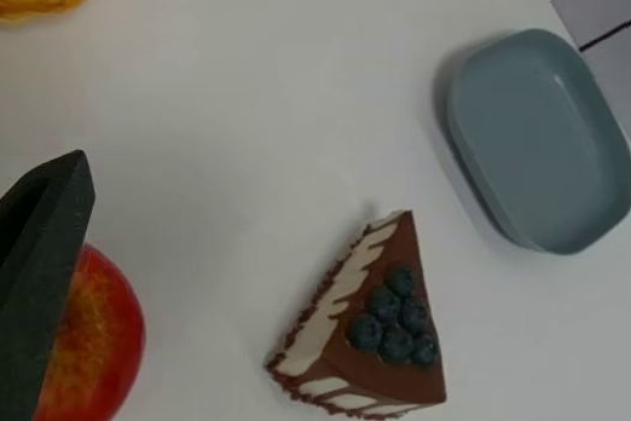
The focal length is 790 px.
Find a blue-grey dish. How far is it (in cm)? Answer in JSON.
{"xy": [539, 139], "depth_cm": 49.5}
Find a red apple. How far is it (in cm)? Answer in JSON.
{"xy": [99, 341], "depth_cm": 25.1}
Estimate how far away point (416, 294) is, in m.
0.356
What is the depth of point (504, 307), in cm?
44.5
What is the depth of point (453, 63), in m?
0.480
